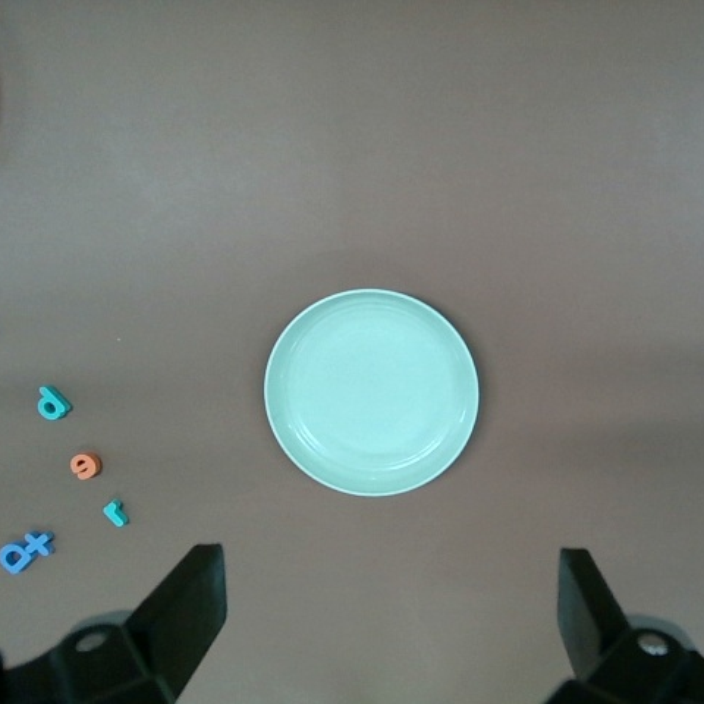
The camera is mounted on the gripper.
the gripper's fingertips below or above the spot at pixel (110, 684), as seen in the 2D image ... above
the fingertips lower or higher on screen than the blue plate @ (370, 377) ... lower
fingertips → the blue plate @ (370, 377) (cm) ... 38
